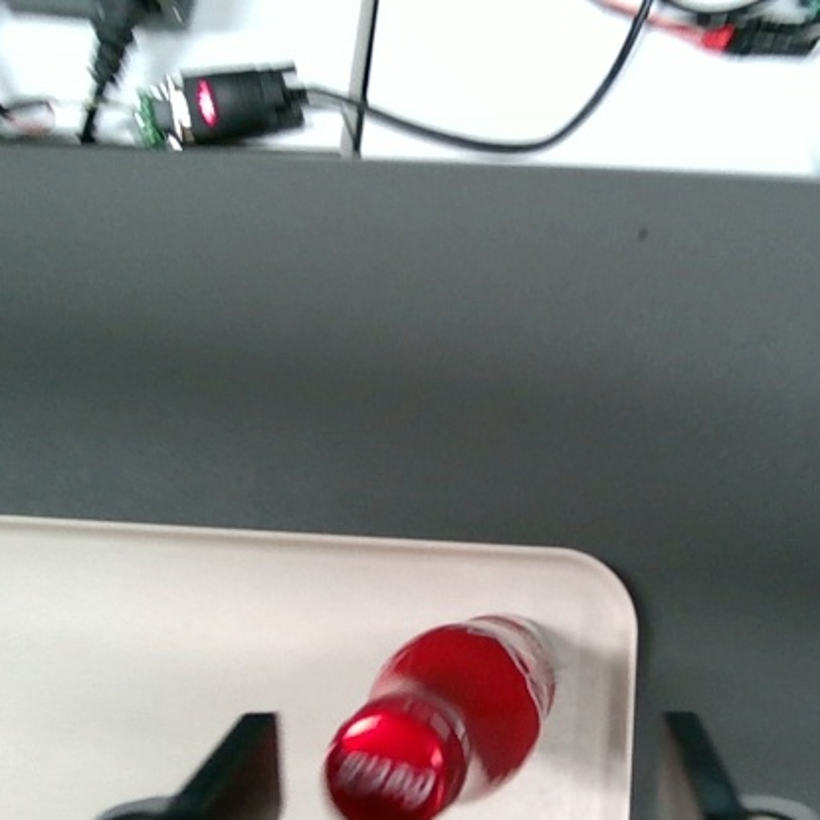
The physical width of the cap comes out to 1.4 inches.
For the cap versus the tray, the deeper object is the tray.
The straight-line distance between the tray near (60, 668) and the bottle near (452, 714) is 9.6 inches.
